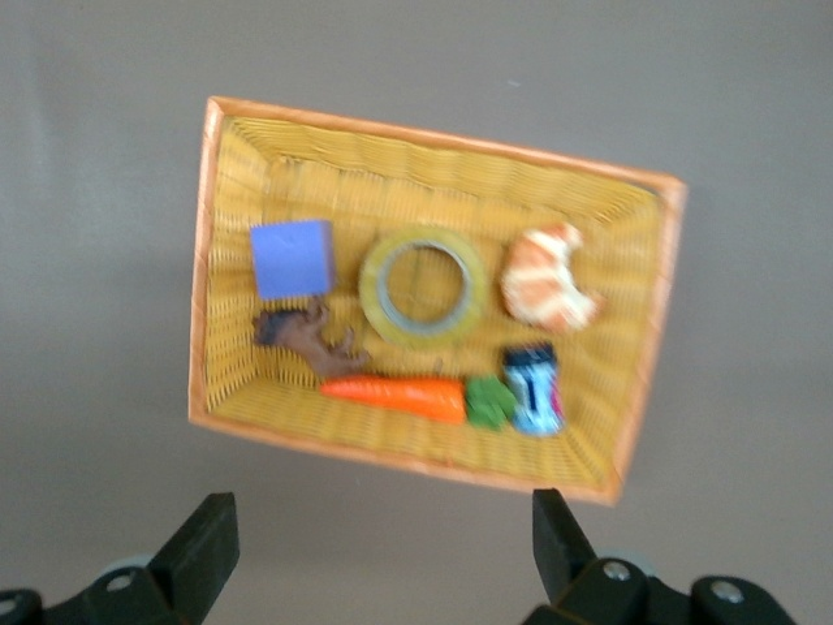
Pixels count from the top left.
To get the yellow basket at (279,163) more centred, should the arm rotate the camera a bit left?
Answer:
yes
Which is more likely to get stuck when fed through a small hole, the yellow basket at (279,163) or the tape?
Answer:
the yellow basket
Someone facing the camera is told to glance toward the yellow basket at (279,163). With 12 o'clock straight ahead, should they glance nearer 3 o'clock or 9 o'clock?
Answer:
3 o'clock
